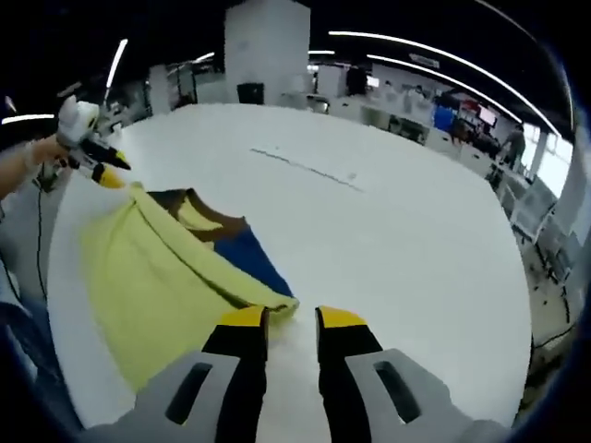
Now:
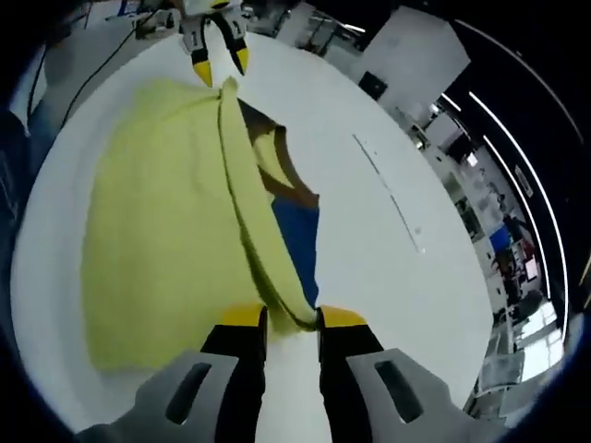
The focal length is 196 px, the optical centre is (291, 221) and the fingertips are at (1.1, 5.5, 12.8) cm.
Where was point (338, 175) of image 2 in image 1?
[253, 190]
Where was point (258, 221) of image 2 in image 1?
[210, 267]
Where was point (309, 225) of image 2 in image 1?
[250, 243]
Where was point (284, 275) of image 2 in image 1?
[252, 290]
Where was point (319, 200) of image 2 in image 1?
[246, 220]
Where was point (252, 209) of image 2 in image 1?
[202, 261]
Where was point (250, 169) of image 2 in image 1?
[185, 235]
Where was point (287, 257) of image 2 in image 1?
[245, 276]
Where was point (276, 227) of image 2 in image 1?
[227, 262]
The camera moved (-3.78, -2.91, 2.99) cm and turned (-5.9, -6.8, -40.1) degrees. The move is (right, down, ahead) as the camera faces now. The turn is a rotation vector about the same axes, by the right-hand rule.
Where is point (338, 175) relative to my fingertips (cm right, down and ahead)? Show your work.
In image 1: (253, 190)
Lens distortion: small
With the camera's turn undone = (253, 190) rotated by (5.9, 6.8, 40.1) degrees = (310, 161)
Disparity in x = 310 - 338 = -28 px
Pixels from centre = 310 - 291 = 19 px
Depth = (focal length * move right - pixels from centre * move ahead) / disparity = (196 * (-3.78) - 19 * 2.99) / (-28) = (-740.88 - 56.81) / (-28) = -797.69 / (-28) = 28.5 cm
Right of the camera: about 7.0 cm
Down from the camera: about -6.9 cm
Offset = (right, down, depth) - fingertips = (7.0, -6.9, 28.5) - (1.1, 5.5, 12.8) = (5.9, -12.4, 15.7) cm
Between the fingers? no
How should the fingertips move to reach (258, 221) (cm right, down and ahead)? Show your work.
In image 1: (210, 267)
Lens distortion: too large to triangulate
Depth: about 16.7 cm
Right of the camera = (x - centre x) * depth / focal length = (258 - 291) * 16.7 / 196 = -2.8 cm
Down from the camera = (y - centre y) * depth / focal length = (221 - 221) * 16.7 / 196 = 0.0 cm
Offset = (right, down, depth) - fingertips = (-2.8, 0.0, 16.7) - (1.1, 5.5, 12.8) = (-3.9, -5.5, 3.9) cm
Between the fingers? no
